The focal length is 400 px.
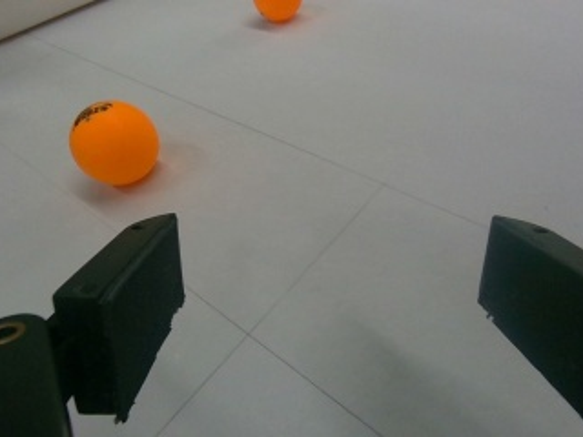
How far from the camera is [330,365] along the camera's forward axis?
0.423 ft

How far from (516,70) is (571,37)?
6.0cm

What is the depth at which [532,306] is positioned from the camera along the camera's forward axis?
0.081 meters

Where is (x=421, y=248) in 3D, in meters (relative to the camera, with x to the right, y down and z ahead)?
(0.052, 0.012, 0.157)

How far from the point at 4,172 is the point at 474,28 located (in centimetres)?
31.6

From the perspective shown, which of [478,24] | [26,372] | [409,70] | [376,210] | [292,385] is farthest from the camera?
[478,24]

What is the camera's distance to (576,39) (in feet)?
0.841

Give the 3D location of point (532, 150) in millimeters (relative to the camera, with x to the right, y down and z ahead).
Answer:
(116, -33, 189)

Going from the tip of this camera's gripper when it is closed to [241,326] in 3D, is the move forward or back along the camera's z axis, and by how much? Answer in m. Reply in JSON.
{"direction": "forward", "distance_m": 0.029}

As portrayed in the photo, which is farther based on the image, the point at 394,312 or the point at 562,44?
the point at 562,44

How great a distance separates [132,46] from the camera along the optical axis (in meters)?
0.316

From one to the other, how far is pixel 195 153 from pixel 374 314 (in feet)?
0.421

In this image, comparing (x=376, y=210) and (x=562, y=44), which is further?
(x=562, y=44)

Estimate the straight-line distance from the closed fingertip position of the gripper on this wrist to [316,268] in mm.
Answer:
44

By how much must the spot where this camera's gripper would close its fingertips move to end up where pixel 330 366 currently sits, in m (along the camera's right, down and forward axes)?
(0.003, 0.040, 0.016)

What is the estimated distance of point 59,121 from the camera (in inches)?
9.82

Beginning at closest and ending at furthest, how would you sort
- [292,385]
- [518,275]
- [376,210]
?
[518,275] → [292,385] → [376,210]

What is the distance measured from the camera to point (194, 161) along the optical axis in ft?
0.683

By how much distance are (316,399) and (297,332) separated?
23mm

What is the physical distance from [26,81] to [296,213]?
9.91 inches

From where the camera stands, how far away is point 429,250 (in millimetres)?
156

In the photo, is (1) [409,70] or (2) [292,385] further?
(1) [409,70]

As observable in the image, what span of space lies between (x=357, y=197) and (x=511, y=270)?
3.77 inches

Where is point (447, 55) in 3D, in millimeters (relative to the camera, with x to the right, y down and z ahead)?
(102, -107, 257)

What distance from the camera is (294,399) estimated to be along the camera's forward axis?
0.402 feet

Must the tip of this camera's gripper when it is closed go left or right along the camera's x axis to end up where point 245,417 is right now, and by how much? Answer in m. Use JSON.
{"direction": "left", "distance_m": 0.024}

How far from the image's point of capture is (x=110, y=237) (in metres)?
0.176
